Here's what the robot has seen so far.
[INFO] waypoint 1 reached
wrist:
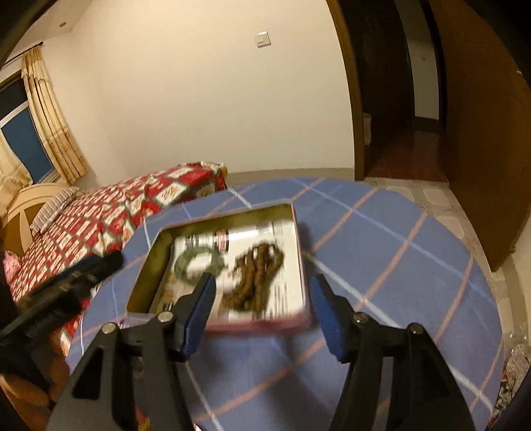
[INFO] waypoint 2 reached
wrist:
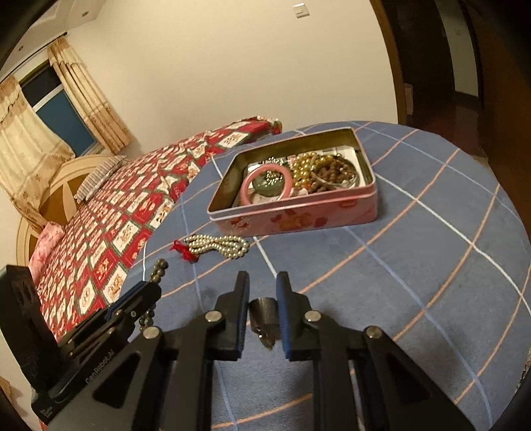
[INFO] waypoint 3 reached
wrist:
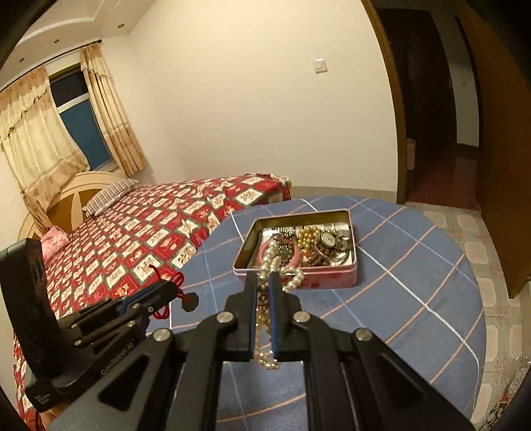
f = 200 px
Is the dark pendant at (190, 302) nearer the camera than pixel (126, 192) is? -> Yep.
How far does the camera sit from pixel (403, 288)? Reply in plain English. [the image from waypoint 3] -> From where the picture was taken, pixel (403, 288) is about 235 millimetres away.
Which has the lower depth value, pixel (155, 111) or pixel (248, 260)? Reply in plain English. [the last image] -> Comparing pixel (155, 111) with pixel (248, 260), the nearer to the camera is pixel (248, 260).
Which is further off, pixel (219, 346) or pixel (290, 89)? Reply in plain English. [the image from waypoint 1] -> Comparing pixel (219, 346) with pixel (290, 89), the object at greater depth is pixel (290, 89).
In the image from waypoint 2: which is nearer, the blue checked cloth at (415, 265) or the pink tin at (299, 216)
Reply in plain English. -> Of the blue checked cloth at (415, 265) and the pink tin at (299, 216), the shallower in depth is the blue checked cloth.
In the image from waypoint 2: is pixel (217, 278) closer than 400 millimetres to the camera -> Yep.
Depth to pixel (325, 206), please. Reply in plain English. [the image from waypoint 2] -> The depth of pixel (325, 206) is 193 millimetres.
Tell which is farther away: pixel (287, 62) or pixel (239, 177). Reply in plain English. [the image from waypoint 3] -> Of pixel (287, 62) and pixel (239, 177), the camera is farther from pixel (287, 62).
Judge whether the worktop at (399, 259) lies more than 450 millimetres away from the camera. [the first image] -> Nope.
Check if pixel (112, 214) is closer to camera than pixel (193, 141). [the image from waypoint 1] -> Yep.
